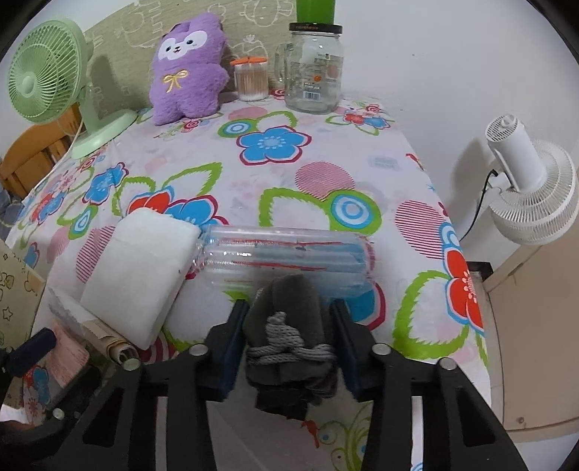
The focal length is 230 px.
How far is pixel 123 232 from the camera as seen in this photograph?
0.446 ft

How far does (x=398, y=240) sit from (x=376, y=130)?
0.19 metres

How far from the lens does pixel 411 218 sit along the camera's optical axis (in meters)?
0.18

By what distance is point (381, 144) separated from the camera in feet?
0.84

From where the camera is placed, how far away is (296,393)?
0.08 meters

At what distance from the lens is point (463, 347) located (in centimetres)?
11.0

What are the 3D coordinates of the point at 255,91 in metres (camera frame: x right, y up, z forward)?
(-0.058, 0.250, 0.340)

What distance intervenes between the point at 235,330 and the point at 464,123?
0.63m

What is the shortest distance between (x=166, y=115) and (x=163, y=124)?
0.89 inches

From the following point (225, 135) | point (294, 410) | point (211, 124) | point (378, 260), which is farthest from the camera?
point (211, 124)

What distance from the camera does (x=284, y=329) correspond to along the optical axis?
0.08m

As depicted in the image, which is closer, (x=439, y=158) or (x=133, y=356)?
(x=133, y=356)

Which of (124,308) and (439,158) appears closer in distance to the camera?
(124,308)

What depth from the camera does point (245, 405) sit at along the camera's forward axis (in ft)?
0.32

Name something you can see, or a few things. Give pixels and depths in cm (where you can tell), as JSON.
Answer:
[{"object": "clear plastic pack", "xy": [286, 257]}, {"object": "purple plush toy", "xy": [188, 68], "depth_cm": 26.0}, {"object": "white fan", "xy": [533, 186]}]

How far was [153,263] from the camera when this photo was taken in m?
0.13

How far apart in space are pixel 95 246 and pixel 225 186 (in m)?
0.14

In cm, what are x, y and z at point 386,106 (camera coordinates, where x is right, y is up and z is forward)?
(20.9, 28.1, 40.9)
